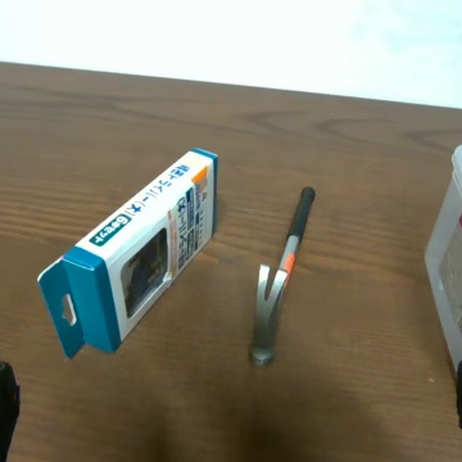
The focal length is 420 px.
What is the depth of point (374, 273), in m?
0.331
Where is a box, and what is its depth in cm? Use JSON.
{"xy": [103, 284], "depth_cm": 22.4}
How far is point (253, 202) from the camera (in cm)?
39.3
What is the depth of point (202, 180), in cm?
29.1
